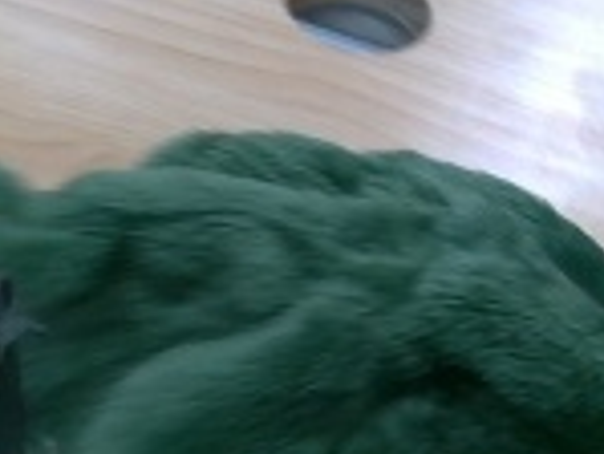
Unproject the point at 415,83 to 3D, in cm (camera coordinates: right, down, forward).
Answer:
(3.5, -4.5, 28.2)

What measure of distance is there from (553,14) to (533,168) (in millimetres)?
80

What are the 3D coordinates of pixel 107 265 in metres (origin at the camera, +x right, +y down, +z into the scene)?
(-0.032, 0.007, 0.146)

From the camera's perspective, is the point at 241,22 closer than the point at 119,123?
No

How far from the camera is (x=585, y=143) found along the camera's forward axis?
274 millimetres

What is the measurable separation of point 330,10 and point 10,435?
236 mm

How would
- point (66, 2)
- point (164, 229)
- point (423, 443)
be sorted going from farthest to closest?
point (66, 2) → point (164, 229) → point (423, 443)

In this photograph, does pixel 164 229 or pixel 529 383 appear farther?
pixel 164 229

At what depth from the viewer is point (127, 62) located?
271 millimetres

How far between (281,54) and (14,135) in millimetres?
87

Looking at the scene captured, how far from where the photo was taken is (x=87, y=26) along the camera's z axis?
27.8 cm

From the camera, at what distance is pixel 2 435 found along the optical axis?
0.285ft

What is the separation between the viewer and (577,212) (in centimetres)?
25.4

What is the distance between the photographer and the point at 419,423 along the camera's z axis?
0.113 meters

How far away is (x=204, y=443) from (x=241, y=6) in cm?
21.1

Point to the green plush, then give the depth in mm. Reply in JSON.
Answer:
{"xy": [366, 443], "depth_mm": 112}

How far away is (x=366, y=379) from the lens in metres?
0.115

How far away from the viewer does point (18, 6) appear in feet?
0.920
